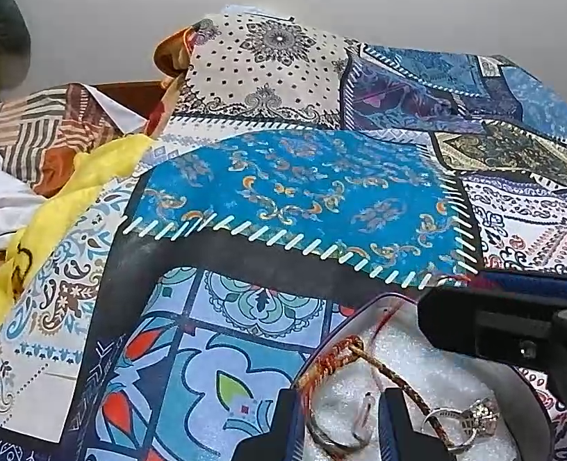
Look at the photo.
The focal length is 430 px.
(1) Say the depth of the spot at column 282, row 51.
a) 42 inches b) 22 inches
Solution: b) 22 inches
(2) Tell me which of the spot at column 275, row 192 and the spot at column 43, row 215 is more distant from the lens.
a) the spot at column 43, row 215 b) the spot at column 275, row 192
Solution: a) the spot at column 43, row 215
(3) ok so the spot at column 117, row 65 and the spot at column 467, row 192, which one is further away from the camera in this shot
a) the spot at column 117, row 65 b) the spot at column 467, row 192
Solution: a) the spot at column 117, row 65
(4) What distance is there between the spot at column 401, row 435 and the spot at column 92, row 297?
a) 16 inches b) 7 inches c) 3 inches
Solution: b) 7 inches
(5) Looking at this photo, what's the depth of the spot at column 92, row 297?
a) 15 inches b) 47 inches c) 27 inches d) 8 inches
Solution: d) 8 inches
